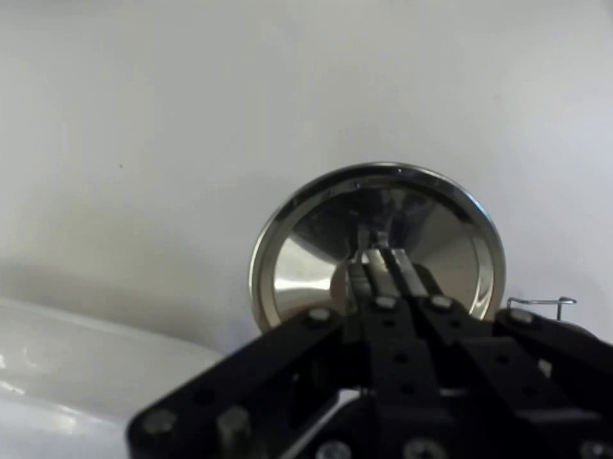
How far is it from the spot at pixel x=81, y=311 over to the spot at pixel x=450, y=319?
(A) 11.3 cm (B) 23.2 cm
B
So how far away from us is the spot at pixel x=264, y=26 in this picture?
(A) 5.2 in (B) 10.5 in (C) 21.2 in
B
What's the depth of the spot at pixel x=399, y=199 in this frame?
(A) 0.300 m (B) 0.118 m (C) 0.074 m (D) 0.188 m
D
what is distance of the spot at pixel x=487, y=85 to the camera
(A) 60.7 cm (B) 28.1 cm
B
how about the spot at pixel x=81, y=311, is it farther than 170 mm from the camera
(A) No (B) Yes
B
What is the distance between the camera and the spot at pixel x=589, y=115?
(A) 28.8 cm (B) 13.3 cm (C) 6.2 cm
A
